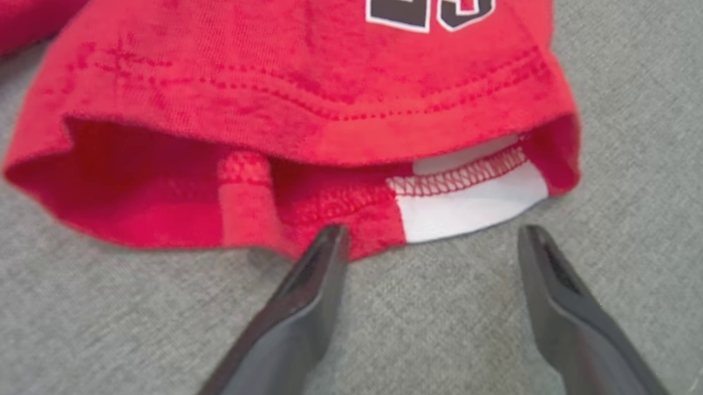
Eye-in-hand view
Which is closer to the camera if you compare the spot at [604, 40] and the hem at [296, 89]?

The hem at [296, 89]

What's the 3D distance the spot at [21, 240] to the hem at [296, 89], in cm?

7.3cm

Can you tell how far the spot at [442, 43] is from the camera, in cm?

10.3cm

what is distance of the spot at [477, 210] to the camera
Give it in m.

0.108m

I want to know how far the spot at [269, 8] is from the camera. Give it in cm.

9.1cm

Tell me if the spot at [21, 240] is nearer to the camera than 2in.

No

